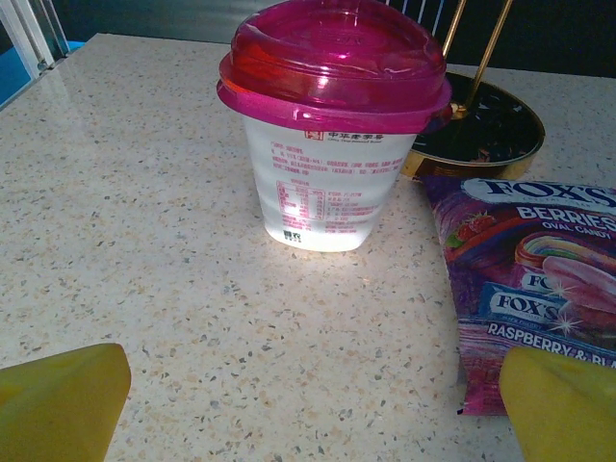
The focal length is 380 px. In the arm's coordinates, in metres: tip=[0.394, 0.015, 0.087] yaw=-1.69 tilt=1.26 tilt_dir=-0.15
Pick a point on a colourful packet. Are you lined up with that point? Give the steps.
Colourful packet: at (529, 245)
Spot straight below the gripper: (297, 454)
Gap right in the image ≈ 0.109 m
Gap up in the image ≈ 0.082 m
Image right, in the arm's axes = (cos(yaw), sin(yaw)) = (cos(-1.69), sin(-1.69)) = (-0.119, -0.993)
Image up, in the arm's axes = (-sin(yaw), cos(yaw)) = (0.993, -0.119)
Move = gap right × image right + gap up × image up = 0.109 × (-0.119, -0.993) + 0.082 × (0.993, -0.119) = (0.068, -0.118) m
Goal = tip + move = (0.394, 0.015) + (0.068, -0.118) = (0.462, -0.103) m
Distance to move = √(0.068² + (-0.118)²) = 0.136 m
Lined up (within 0.02 m)? 0.136 ≥ 0.02, so no
